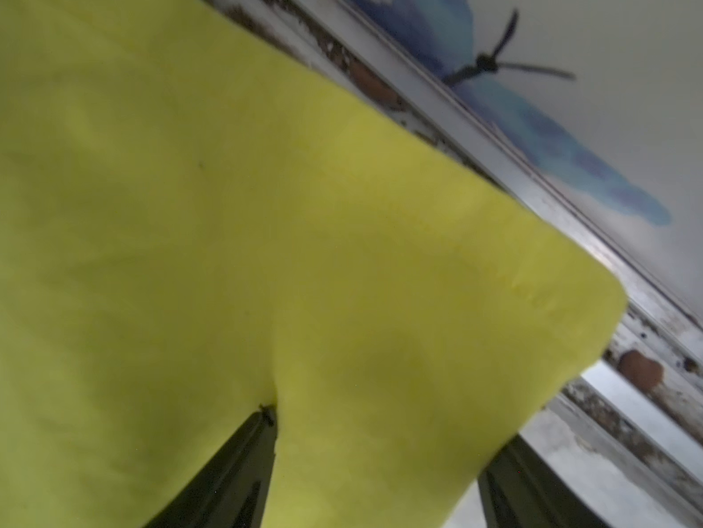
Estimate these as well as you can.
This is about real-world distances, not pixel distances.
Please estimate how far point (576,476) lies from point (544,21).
~12.3 cm
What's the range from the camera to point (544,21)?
I'd estimate 6.4 cm.
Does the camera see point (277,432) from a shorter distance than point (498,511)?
no
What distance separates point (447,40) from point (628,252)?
Roughly 11.3 cm.
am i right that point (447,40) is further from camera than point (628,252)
no
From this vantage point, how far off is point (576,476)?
I'd say 9.4 cm.
